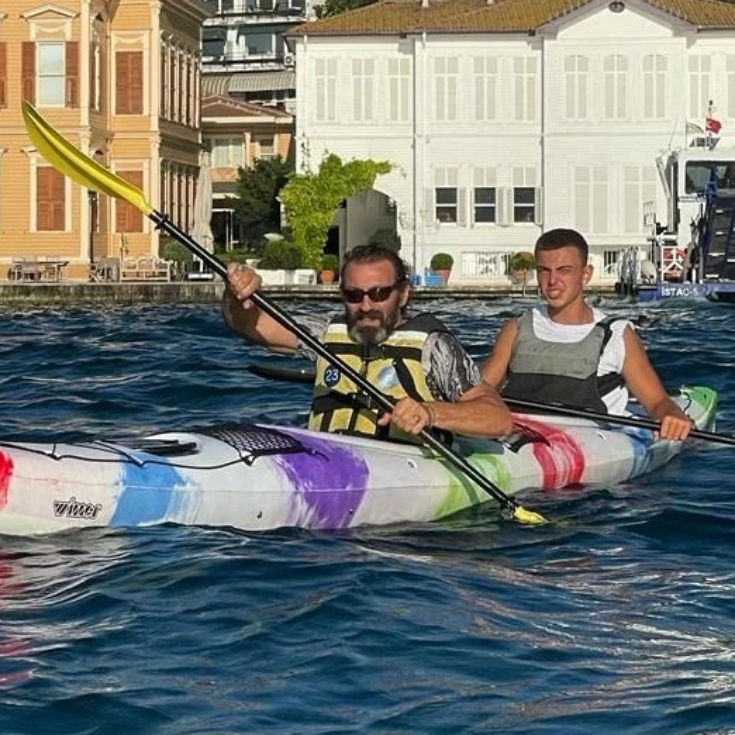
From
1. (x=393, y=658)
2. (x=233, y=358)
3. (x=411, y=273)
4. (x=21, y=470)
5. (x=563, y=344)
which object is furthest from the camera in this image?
(x=411, y=273)

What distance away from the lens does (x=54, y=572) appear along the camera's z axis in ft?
32.6

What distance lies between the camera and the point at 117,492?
34.8 feet

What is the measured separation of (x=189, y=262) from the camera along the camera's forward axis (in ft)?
180

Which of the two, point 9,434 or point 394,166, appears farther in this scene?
point 394,166

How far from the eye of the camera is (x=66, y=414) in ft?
63.4

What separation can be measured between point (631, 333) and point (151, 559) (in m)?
4.03

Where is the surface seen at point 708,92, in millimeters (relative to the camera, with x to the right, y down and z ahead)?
(8914, -7189, 56347)

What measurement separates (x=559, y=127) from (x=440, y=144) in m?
3.14

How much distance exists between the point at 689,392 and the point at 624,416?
3.11 metres

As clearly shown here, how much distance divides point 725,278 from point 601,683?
41.7 meters

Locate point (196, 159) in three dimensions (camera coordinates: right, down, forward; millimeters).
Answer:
(-5002, -6073, 62773)

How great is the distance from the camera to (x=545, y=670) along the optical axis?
27.2 ft

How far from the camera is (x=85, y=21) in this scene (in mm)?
53791

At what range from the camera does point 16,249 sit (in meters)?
54.2

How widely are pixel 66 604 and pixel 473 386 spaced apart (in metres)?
2.90

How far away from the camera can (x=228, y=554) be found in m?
10.4

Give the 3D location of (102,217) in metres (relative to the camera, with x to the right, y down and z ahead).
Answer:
(-6.83, -3.86, 55.21)

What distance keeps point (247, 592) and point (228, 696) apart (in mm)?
1791

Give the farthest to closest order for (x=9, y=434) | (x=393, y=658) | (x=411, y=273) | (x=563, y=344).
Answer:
1. (x=411, y=273)
2. (x=9, y=434)
3. (x=563, y=344)
4. (x=393, y=658)

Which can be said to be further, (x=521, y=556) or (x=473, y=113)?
(x=473, y=113)

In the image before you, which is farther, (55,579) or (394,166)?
(394,166)

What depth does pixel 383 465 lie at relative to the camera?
1141cm
